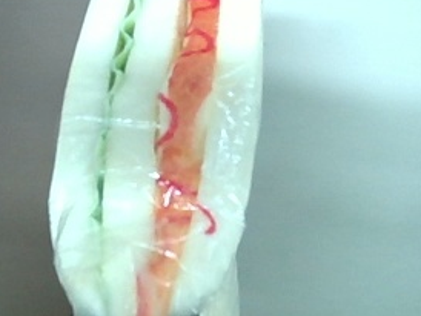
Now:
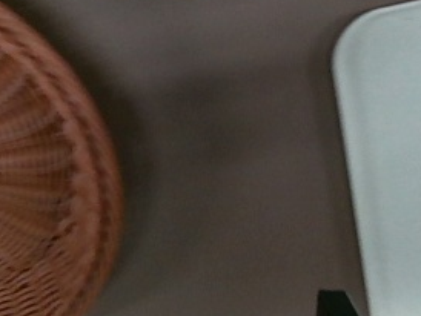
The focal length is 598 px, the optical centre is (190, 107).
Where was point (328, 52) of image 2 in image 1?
out of view
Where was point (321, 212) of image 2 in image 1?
hidden
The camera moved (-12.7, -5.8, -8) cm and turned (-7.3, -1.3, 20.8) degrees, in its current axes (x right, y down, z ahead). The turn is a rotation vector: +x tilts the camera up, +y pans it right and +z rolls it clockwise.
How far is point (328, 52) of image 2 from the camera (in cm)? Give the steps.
In image 1: out of view, so can't triangulate
Estimated depth ≈ 38.1 cm
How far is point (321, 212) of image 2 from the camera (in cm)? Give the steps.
In image 1: hidden, so can't triangulate
Estimated depth ≈ 42.4 cm
